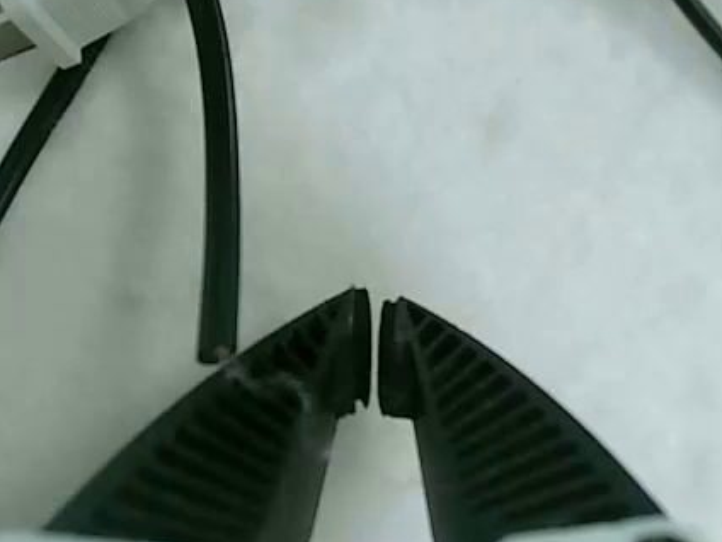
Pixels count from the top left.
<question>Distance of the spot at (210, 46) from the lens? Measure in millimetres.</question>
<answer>127 millimetres.</answer>
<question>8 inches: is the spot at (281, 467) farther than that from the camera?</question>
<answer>Nope.</answer>
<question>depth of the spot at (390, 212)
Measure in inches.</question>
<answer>5.6 inches.</answer>
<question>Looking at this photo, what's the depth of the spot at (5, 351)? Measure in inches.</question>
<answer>5.8 inches.</answer>
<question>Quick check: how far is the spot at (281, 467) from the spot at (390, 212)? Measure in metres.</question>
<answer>0.060 metres.</answer>
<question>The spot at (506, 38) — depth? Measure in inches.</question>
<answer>5.5 inches.</answer>
